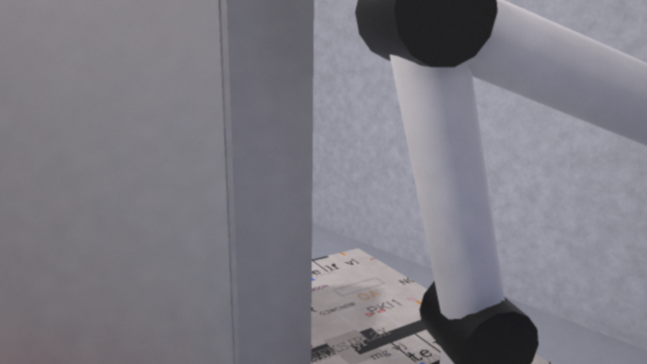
how far between the point at x=589, y=247 and the point at x=453, y=280
Use centimeters.
212.7
Distance, the point at x=188, y=10 to the point at x=441, y=323? Use centimeters.
44.0
Compared to the point at x=81, y=361, how much farther from the lens is the point at x=509, y=259? Use centimeters.
213.9
Judging from the image, how far is the point at x=43, y=353 from the point at x=509, y=259? Use centimeters.
248.7
I want to know how far the point at x=441, y=323 is from the camera. Use centimeters.
61.8
What's the camera's distance to the point at x=453, y=280? Use centimeters.
57.5
Tell me the distance from the viewpoint to the point at x=43, y=353. Use centimeters.
57.1
Is the point at x=589, y=247 or the point at x=188, y=10 the nearer one?
point at x=188, y=10
